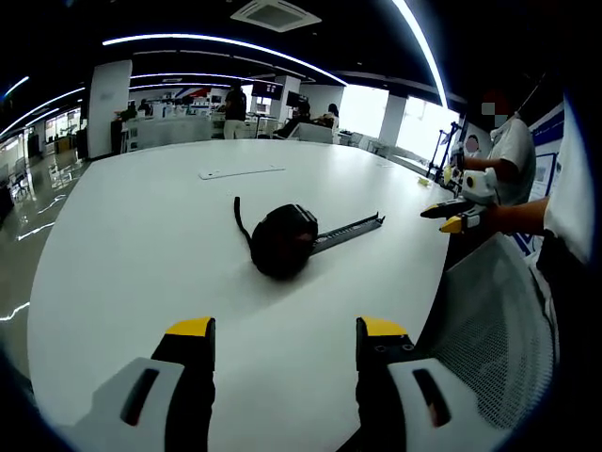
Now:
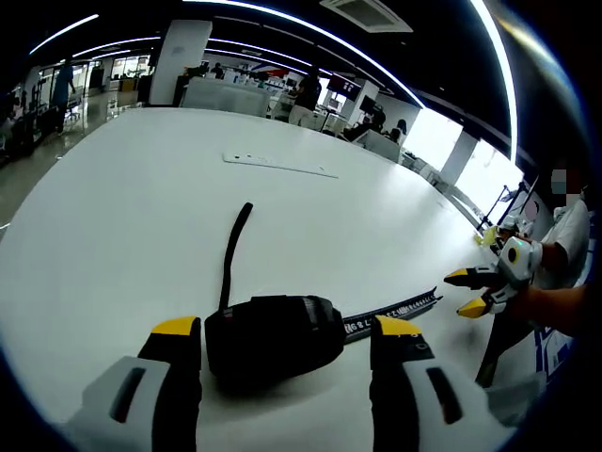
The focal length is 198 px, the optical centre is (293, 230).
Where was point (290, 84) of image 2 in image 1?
[215, 100]
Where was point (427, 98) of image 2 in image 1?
[348, 75]
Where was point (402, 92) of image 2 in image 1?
[323, 77]
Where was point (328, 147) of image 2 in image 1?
[270, 148]
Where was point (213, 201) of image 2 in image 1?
[212, 203]
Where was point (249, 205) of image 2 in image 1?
[238, 198]
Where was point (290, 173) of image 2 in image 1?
[251, 175]
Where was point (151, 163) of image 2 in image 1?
[150, 194]
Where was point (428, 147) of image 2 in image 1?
[360, 119]
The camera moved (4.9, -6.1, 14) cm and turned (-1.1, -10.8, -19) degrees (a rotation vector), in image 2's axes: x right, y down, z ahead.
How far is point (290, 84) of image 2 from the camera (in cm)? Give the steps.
Match in image 1: (215, 100)
Lens distortion: too large to triangulate
Estimated depth ~ 521.6 cm
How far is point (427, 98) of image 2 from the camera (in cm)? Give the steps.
Match in image 1: (348, 75)
Lens distortion: too large to triangulate
Estimated depth ~ 385.1 cm
